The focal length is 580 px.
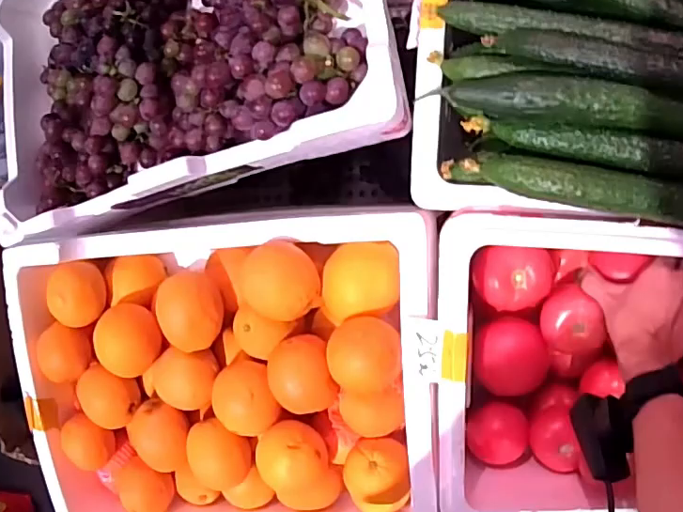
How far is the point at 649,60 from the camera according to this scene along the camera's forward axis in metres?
0.38

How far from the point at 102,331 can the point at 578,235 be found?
1.648 feet

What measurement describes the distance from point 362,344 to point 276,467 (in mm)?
163

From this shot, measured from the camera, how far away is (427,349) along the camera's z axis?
493mm

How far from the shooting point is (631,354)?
40.0 cm

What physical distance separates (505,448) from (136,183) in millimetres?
485

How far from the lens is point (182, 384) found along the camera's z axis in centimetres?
61.4

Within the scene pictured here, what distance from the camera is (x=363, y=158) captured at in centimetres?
96.0

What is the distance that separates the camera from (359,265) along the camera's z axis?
0.56 m

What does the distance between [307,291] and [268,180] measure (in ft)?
1.57

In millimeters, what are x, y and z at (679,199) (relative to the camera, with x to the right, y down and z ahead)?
(268, -53, 409)

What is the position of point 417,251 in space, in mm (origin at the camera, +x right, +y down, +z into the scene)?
(66, -4, 503)

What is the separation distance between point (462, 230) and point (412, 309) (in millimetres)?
85

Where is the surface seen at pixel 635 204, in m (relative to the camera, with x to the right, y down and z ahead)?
(0.229, -0.046, 0.417)

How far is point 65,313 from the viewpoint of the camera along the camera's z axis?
24.11 inches

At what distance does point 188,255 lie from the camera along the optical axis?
708 millimetres

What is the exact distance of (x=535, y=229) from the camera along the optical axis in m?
0.45

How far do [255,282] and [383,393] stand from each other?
163 mm
